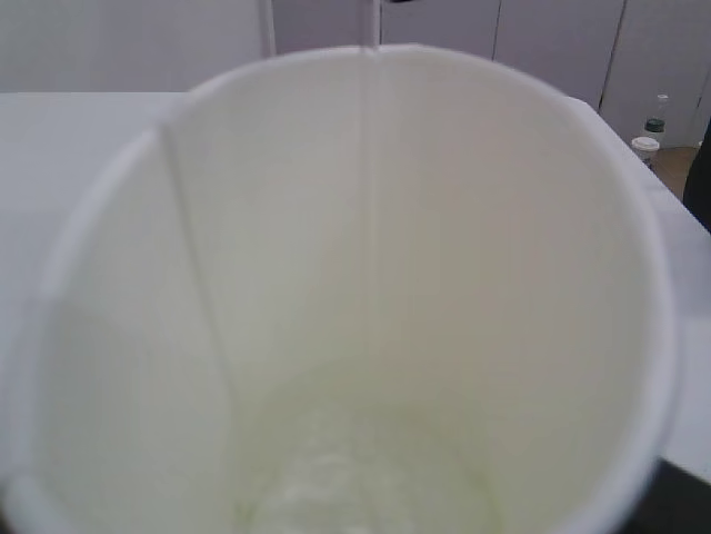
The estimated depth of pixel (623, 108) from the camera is 178.8 cm.
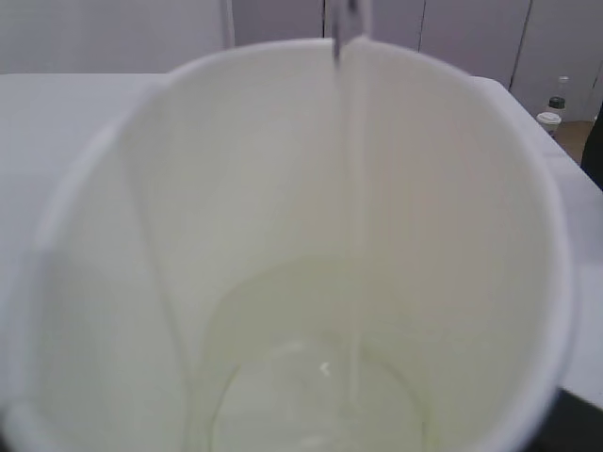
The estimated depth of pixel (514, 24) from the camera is 176.7 cm.
